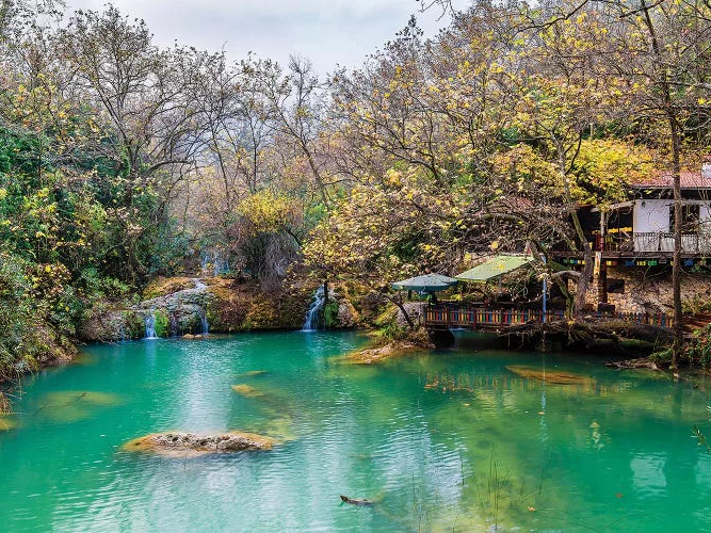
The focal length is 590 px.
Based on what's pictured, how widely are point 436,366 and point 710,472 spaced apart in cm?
970

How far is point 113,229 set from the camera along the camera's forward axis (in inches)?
1016

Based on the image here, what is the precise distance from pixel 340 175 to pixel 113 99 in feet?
40.0

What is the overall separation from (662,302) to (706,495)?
1535cm

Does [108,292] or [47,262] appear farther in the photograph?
[108,292]

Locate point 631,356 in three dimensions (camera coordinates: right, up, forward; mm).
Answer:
(9016, -2941, 19160)

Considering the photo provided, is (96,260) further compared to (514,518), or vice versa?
(96,260)

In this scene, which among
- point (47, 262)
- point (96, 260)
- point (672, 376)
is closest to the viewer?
point (672, 376)

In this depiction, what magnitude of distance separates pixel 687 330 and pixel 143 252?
22.4m

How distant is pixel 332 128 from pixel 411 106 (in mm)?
8395

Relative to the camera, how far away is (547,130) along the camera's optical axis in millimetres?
17237

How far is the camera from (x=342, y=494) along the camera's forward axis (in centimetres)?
946

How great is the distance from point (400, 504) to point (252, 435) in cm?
421

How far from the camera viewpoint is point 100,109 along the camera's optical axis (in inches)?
1118

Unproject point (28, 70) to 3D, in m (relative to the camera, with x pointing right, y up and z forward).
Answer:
(-12.28, 7.34, 22.33)

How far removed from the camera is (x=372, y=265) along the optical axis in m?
25.5

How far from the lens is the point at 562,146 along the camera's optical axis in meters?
18.1

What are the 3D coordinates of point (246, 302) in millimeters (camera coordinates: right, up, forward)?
(-4865, -1598, 26506)

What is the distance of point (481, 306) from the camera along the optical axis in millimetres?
21580

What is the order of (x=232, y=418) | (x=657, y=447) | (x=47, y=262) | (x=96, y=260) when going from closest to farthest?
1. (x=657, y=447)
2. (x=232, y=418)
3. (x=47, y=262)
4. (x=96, y=260)

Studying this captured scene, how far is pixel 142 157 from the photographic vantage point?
29679mm

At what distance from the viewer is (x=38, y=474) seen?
34.4 feet

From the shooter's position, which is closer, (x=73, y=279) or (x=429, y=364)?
(x=429, y=364)
